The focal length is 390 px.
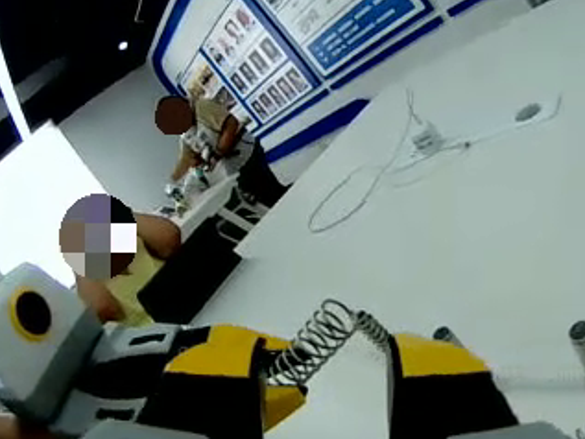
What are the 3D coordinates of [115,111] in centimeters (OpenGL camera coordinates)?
(-231.9, 130.3, -451.3)

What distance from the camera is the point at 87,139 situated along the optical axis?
4.32 metres

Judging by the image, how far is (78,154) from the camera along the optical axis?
4.24 metres

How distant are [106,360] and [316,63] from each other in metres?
3.09

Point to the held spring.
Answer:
[325,340]

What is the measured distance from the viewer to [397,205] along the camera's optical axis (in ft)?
1.70

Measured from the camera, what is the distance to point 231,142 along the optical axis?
8.195 ft

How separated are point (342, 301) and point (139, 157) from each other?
185.99 inches

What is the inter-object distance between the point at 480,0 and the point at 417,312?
2.17 metres

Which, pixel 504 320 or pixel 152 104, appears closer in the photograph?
pixel 504 320

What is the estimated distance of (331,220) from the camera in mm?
653

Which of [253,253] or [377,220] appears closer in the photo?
[377,220]

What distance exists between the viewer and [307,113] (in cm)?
350.1

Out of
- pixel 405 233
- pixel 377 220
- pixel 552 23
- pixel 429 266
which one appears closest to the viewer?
pixel 429 266

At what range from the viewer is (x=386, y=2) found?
2.16m

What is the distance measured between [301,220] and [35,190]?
4.41 metres

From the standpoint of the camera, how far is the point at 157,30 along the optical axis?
4002 millimetres

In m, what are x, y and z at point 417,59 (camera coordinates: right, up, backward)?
(0.843, 1.064, -2.358)
